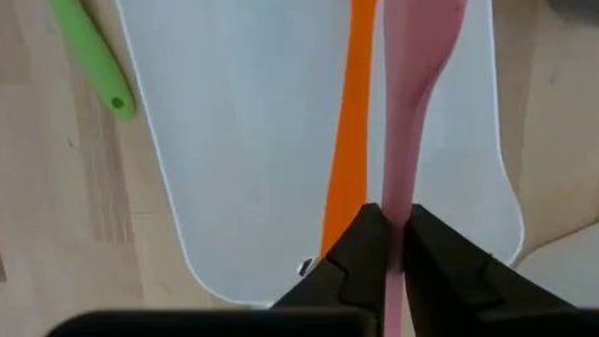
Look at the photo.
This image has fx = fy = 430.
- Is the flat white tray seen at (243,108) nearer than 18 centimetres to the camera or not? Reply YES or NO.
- NO.
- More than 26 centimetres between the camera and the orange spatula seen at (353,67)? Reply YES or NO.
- NO.
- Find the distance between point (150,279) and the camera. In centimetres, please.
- About 29.0 centimetres.
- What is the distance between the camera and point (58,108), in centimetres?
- About 26.2 centimetres.
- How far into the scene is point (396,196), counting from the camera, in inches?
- About 3.6 inches.
